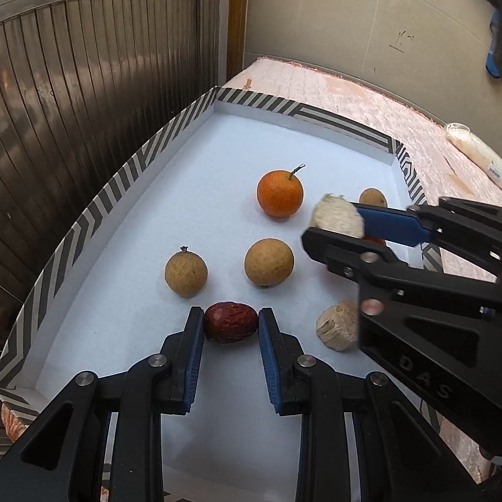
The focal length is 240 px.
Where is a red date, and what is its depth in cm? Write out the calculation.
Pixel: (229, 321)
Edges: (231, 301), (231, 342)
Size in pixels = 342 - 301 = 41 px
Physical size: about 2.0 cm
Depth = focal length * physical size / size in pixels = 240 * 2.0 / 41 = 11.7 cm
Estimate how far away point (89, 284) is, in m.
0.135
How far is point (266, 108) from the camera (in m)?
0.229
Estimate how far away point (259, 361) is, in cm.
11.9
